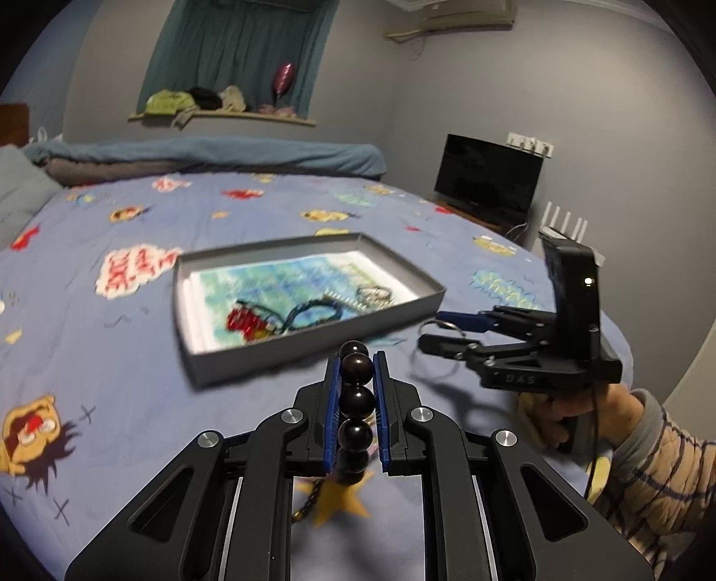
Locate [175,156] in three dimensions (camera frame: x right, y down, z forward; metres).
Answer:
(-0.723, -0.547, 0.805)

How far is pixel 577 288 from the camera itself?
143 mm

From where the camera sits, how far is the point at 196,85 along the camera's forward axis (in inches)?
65.85

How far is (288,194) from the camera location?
2.537ft

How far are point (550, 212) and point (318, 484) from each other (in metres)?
1.721

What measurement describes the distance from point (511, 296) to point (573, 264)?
1.079 ft

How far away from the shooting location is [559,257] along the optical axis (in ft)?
0.484

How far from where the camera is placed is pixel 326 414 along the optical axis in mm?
82

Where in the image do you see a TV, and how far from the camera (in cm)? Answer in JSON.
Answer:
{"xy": [488, 186], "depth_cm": 145.4}

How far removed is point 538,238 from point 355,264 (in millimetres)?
1285

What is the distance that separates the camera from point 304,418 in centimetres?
7.7

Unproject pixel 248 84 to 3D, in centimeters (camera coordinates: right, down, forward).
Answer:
(-111.0, -211.5, 199.3)

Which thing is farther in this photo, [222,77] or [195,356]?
[222,77]

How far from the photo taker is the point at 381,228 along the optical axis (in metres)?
0.628

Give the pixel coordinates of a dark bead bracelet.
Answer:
[356, 405]

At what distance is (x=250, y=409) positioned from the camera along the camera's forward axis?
185mm

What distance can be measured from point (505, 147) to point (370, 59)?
5.525 feet

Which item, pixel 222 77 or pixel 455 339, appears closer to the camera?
pixel 455 339

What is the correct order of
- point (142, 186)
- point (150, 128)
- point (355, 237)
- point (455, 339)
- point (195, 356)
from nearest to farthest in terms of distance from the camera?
point (195, 356), point (455, 339), point (355, 237), point (142, 186), point (150, 128)
